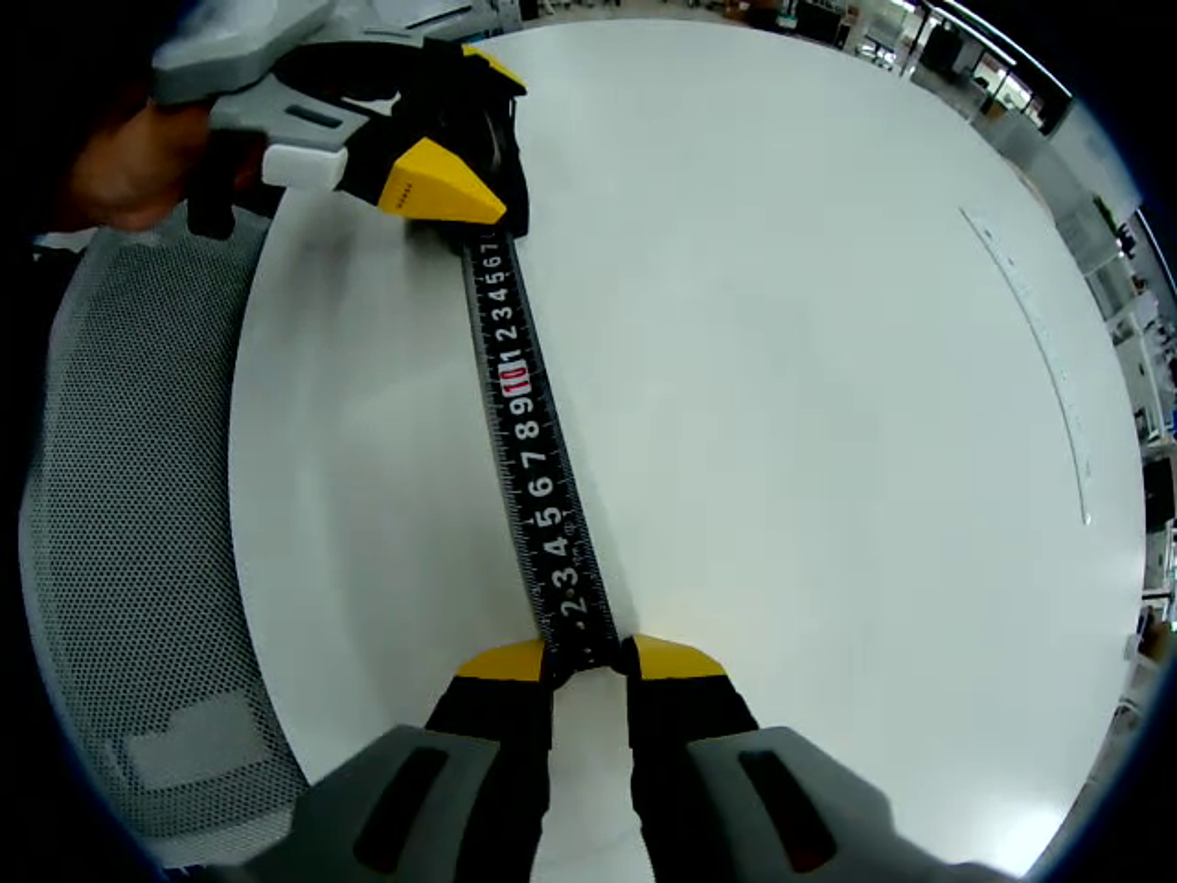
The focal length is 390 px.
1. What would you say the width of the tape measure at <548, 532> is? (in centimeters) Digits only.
2.2
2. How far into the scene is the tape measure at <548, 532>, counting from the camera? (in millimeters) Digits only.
118
